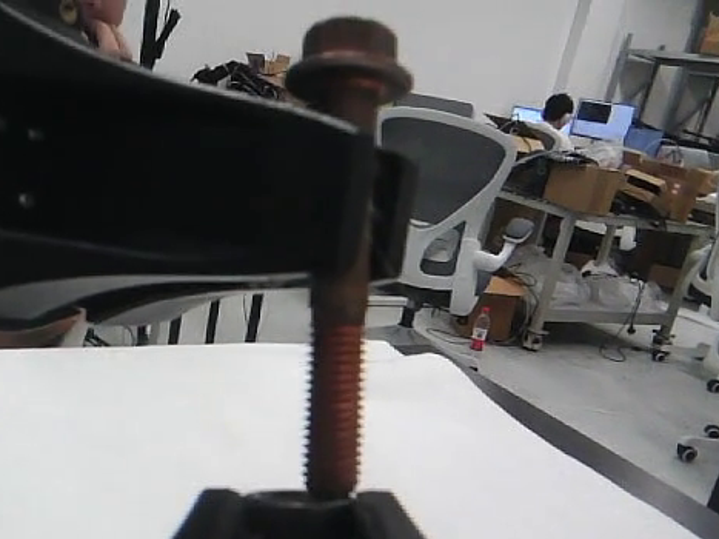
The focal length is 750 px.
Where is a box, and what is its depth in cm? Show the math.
Position in the image: (581, 188)
Edges: (547, 181), (614, 194)
Apparent span = √((614 − 547)² + (194 − 181)²) = 68 px
Real span ≈ 30.1 cm
Distance = focal length × real span ÷ apparent span = 750 × 30.1 ÷ 68 = 332.0 cm
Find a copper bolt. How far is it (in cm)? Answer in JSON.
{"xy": [348, 76], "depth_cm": 11.0}
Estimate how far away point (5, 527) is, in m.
0.430
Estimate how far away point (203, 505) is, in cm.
10.7
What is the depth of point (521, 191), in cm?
367.6
